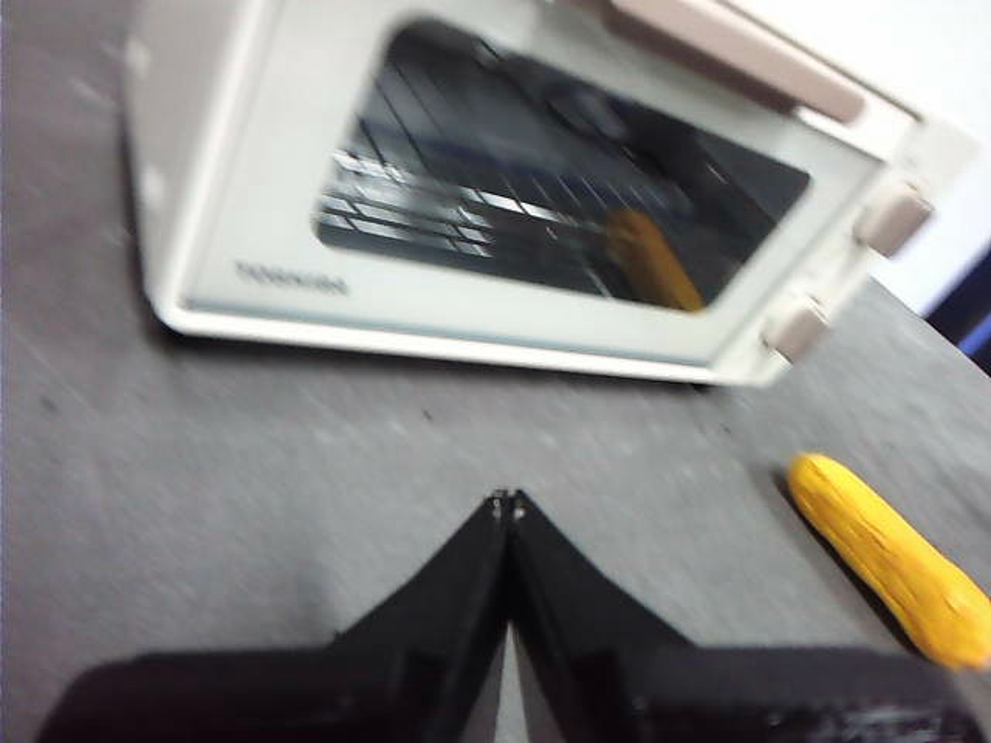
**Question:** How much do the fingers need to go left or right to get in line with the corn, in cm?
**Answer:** right: 19.6

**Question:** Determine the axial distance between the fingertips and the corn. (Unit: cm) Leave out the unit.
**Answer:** 20.2

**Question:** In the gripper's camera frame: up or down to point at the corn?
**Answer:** down

